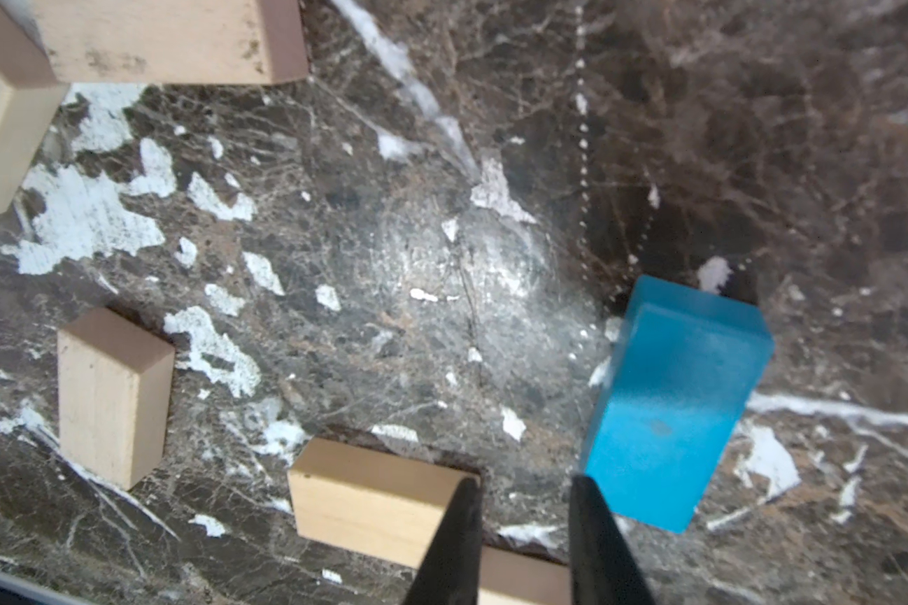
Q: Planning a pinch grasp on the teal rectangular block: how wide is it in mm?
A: Best guess: 31 mm.
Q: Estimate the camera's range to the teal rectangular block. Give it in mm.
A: It's roughly 105 mm from the lens.
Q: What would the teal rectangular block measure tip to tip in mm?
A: Estimated 61 mm.
